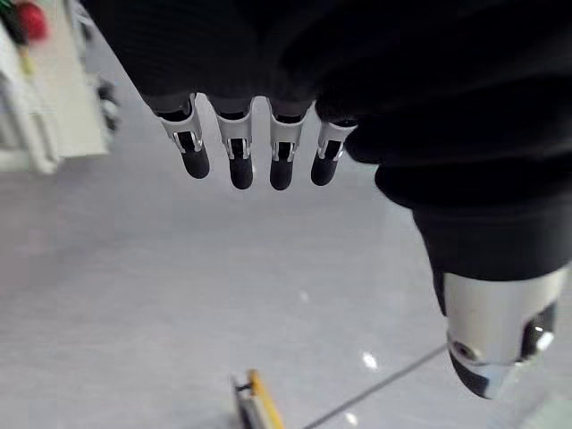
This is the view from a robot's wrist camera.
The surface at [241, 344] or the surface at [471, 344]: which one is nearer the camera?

The surface at [471, 344]

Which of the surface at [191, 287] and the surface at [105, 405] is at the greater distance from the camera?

The surface at [191, 287]

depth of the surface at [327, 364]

26.3 in

